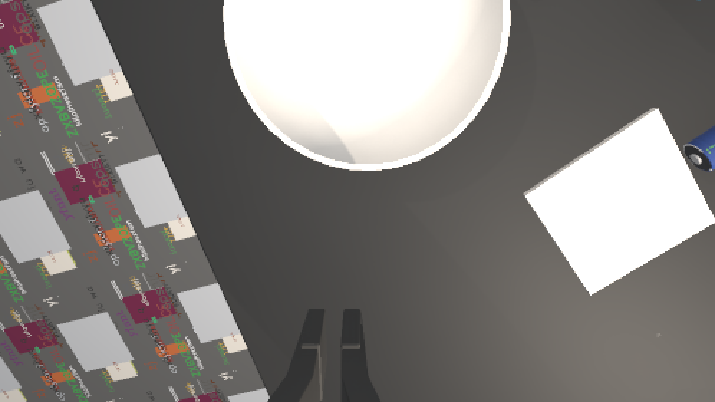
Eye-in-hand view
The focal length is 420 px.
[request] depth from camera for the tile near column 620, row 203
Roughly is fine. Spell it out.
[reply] twenty-three centimetres
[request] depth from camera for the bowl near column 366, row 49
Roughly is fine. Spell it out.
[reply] twenty-one centimetres
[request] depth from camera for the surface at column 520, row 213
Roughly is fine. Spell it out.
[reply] twenty-four centimetres
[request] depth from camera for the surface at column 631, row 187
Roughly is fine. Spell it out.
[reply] twenty-three centimetres
